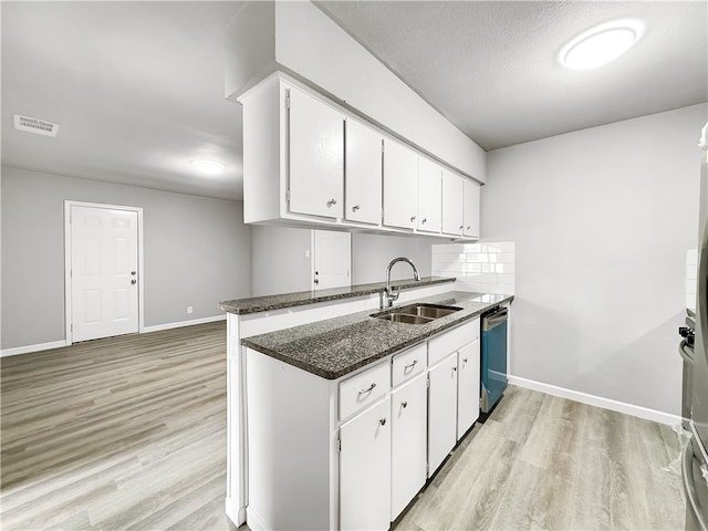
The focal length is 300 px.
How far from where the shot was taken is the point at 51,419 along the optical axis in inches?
95.1

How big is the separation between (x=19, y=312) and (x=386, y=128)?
525cm

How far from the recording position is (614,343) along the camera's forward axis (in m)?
2.58

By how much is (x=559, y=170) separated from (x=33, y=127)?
15.8ft

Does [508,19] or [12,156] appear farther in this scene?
[12,156]

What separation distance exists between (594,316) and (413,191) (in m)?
2.02

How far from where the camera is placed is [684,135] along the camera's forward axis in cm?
228

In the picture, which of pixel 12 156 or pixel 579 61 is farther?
pixel 12 156

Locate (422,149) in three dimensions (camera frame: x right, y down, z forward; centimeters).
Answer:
(52, -88, 229)

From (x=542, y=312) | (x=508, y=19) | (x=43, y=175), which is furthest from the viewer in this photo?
(x=43, y=175)

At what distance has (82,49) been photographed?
1.71m

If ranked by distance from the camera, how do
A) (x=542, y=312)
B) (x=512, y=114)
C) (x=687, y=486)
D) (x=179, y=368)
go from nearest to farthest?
1. (x=687, y=486)
2. (x=512, y=114)
3. (x=542, y=312)
4. (x=179, y=368)

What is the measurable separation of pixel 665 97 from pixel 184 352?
5.47m

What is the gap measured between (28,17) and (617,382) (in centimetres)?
459

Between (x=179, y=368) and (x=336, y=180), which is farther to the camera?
(x=179, y=368)

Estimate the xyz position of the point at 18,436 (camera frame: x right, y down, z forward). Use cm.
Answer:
(-245, 125, 219)

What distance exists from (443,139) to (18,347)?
5735 mm

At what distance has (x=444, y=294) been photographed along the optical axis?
3.16m

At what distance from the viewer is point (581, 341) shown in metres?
2.73

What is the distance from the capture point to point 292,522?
128 centimetres

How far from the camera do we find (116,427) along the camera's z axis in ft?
7.58

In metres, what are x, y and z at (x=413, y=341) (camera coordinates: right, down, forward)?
(0.29, 0.37, 1.47)

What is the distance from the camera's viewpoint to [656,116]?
2.38 m
